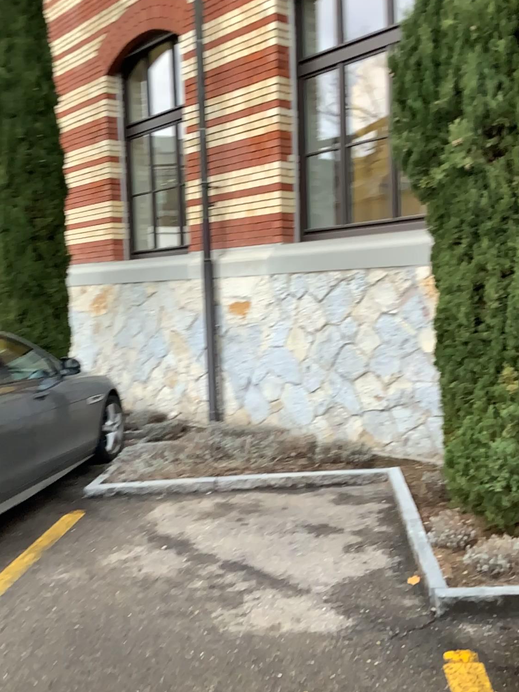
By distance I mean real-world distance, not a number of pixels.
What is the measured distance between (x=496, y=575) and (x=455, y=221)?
5.44 feet

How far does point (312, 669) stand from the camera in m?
2.87

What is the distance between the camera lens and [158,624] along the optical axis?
338 centimetres

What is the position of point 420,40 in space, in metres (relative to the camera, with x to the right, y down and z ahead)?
(0.79, -1.50, 3.57)

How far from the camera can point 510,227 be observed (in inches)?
130

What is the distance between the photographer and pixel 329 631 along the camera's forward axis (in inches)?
125

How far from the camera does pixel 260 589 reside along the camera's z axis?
145 inches

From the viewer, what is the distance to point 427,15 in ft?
11.7

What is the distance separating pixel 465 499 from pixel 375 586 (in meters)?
0.64

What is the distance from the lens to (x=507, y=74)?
3.23 metres

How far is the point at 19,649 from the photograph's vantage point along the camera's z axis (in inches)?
127

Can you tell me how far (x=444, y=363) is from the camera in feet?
12.3

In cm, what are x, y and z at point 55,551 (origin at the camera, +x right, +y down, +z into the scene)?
(-123, 124, 449)

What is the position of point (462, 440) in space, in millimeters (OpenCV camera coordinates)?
(1000, 465, 3630)
